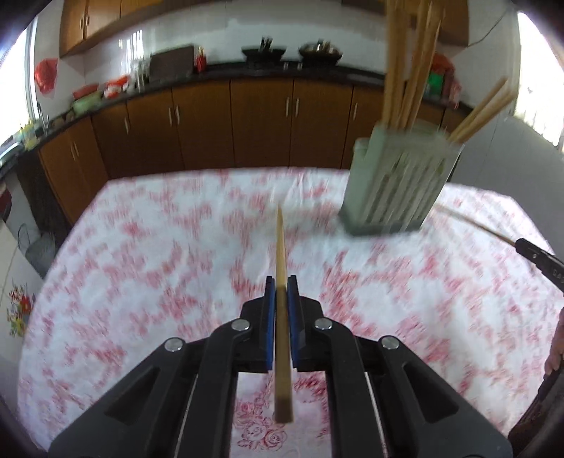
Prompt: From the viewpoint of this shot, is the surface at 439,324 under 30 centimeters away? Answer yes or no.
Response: yes

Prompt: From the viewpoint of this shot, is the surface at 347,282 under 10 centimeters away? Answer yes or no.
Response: no

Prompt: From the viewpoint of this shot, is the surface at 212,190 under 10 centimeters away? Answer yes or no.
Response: no

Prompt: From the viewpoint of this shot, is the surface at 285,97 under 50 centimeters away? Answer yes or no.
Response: no

